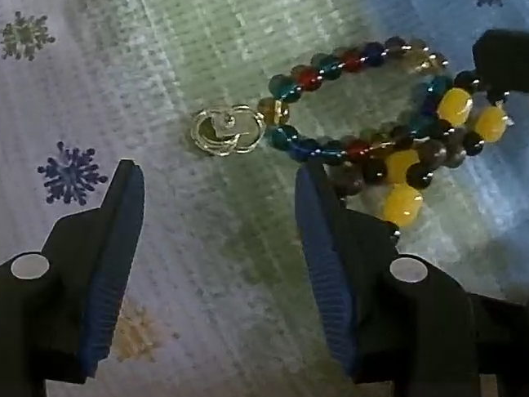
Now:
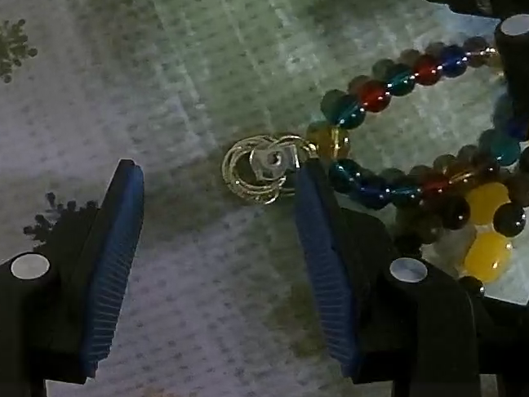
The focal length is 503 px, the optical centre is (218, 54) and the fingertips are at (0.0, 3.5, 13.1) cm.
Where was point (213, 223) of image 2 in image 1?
[181, 169]
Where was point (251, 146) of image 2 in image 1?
[213, 113]
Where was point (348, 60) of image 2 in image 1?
[291, 53]
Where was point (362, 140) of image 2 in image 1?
[299, 112]
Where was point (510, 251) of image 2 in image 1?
[421, 204]
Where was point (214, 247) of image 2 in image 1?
[181, 188]
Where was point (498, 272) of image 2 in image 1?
[413, 221]
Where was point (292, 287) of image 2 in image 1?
[243, 223]
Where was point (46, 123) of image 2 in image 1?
[58, 90]
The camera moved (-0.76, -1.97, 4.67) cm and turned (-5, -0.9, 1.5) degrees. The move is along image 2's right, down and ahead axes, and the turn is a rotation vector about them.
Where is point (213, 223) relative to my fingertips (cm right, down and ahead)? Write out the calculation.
Same point in image 1: (181, 169)
Lens distortion: small
With the camera's turn undone = (181, 169) rotated by (5, 0.9, -1.5) degrees = (192, 124)
Parallax in y = 124 - 223 = -99 px
Pixels from centre = 124 - 54 = 70 px
Depth = (focal length × move down - pixels from centre × move ahead) / parallax = (503 × (-1.97) - 70 × 4.67) / (-99) = (-990.91 - 326.9) / (-99) = -1317.81 / (-99) = 13.3 cm
Right of the camera ≈ -0.1 cm
Down from the camera ≈ 4.7 cm
From the fingertips = (right, down, depth) - fingertips = (-0.1, 4.7, 13.3) - (0.0, 3.5, 13.1) = (-0.1, 1.2, 0.2) cm
Between the fingers? maybe
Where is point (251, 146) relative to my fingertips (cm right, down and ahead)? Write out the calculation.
Same point in image 1: (213, 113)
Lens distortion: small
With the camera's turn undone = (213, 113) rotated by (5, 0.9, -1.5) degrees = (222, 69)
Parallax in y = 69 - 146 = -77 px
Pixels from centre = 69 - 54 = 15 px
Depth = (focal length × move down - pixels from centre × move ahead) / parallax = (503 × (-1.97) - 15 × 4.67) / (-77) = (-990.91 - 70.05) / (-77) = -1060.96 / (-77) = 13.8 cm
Right of the camera = (x - centre x) × depth / focal length = (251 - 218) × 13.8 / 503 = 0.9 cm
Down from the camera = (y - centre y) × depth / focal length = (146 - 54) × 13.8 / 503 = 2.5 cm
From the fingertips = (right, down, depth) - fingertips = (0.9, 2.5, 13.8) - (0.0, 3.5, 13.1) = (0.9, -1.0, 0.7) cm
Between the fingers? maybe
